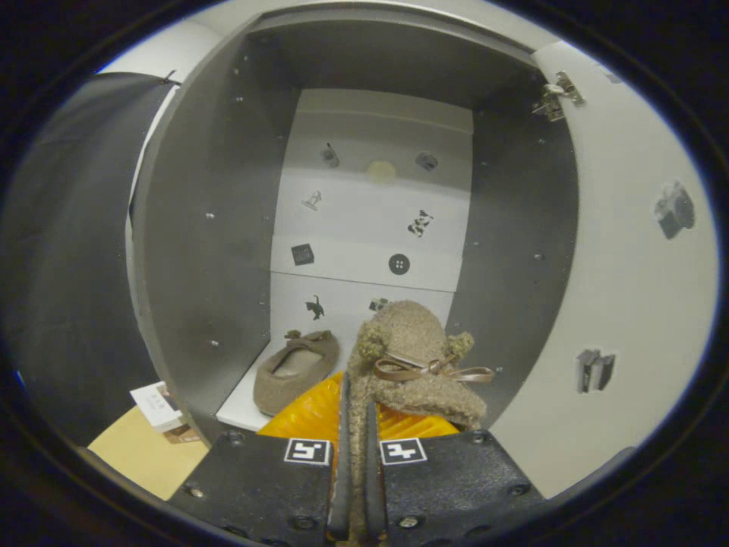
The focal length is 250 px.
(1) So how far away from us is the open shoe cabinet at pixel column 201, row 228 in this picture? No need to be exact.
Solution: 8 in.
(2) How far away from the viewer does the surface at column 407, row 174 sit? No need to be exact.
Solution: 16 in.
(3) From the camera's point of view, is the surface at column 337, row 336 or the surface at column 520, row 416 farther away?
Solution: The surface at column 337, row 336.
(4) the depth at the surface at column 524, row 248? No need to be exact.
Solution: 10 in.
